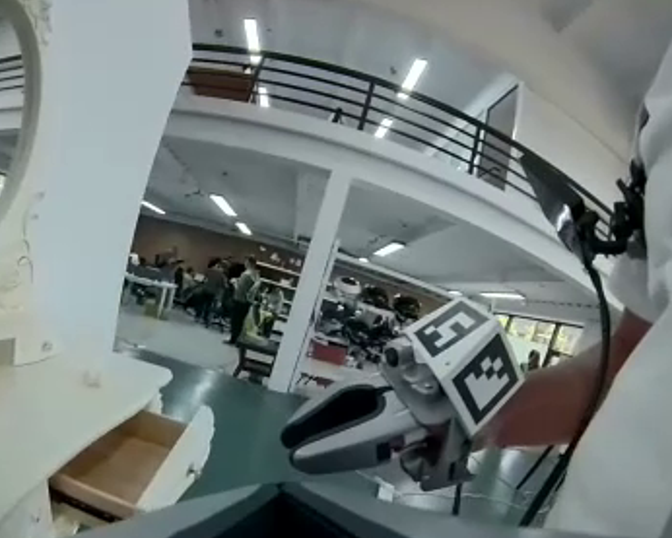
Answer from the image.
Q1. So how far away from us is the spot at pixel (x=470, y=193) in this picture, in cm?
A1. approx. 338.2 centimetres

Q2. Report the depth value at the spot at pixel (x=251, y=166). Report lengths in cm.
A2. approx. 361.5 centimetres

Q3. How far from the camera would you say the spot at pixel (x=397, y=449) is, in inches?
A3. approx. 8.1 inches

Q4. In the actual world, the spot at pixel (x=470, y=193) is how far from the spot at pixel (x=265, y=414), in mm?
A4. approx. 3203 millimetres

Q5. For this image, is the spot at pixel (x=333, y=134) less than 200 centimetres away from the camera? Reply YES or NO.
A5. NO

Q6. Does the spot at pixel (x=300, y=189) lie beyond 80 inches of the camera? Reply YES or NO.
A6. YES

